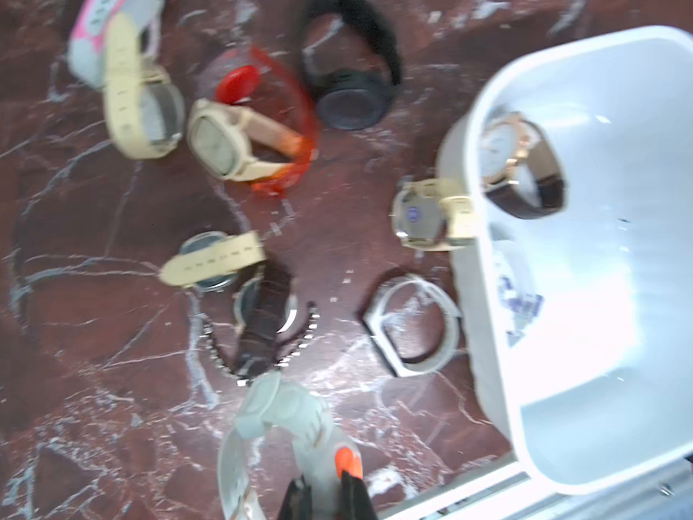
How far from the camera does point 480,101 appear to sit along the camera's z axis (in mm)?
203

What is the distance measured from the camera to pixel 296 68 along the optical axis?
0.803 ft

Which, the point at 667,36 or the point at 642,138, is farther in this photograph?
the point at 642,138

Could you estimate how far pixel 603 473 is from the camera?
0.236m

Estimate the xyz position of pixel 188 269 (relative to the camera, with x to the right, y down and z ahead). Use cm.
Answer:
(-8.3, 0.5, 18.8)

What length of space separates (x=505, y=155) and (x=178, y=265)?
0.671ft

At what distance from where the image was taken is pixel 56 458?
225 millimetres

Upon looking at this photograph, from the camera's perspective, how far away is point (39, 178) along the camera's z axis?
0.216 meters

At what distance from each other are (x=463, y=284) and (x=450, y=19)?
16.8 cm

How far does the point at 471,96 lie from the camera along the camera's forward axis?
10.63 inches

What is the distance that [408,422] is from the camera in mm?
275

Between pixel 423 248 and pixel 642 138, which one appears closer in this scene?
pixel 423 248

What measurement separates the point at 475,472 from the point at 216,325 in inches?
8.98

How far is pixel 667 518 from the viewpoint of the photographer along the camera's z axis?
326mm

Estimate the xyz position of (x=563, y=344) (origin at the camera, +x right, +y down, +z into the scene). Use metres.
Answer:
(0.169, 0.063, 0.294)

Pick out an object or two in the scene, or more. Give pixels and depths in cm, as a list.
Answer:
- white watch (284, 411): 9.5 cm

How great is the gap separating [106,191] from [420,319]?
0.737 feet
